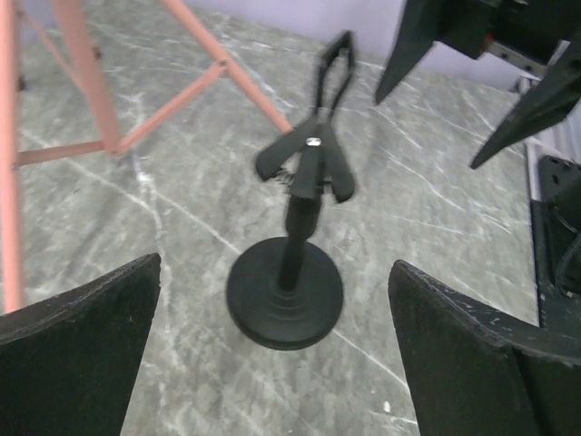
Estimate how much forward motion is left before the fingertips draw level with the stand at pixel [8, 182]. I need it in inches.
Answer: 4.0 inches
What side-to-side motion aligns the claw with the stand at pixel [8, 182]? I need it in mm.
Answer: 183 millimeters left
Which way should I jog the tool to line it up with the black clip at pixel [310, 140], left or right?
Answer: right
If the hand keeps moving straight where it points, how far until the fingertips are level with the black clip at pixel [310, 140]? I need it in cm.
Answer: 6.3 centimeters
